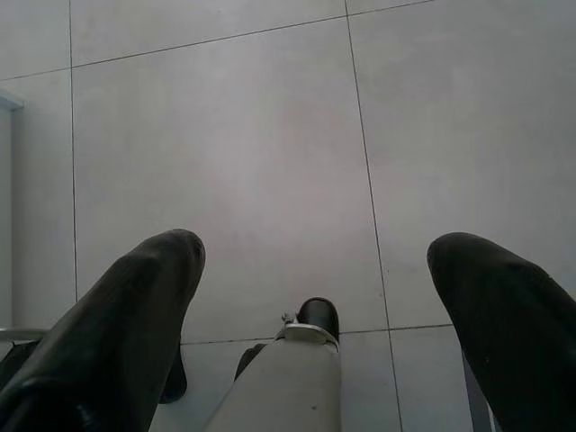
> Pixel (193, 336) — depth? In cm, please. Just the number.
65.8
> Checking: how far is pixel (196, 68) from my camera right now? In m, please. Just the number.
0.693
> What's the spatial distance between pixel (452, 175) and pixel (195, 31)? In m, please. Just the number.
0.542
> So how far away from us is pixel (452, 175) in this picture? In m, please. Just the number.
0.612
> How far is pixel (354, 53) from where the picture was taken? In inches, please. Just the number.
25.8
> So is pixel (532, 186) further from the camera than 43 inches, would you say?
nope
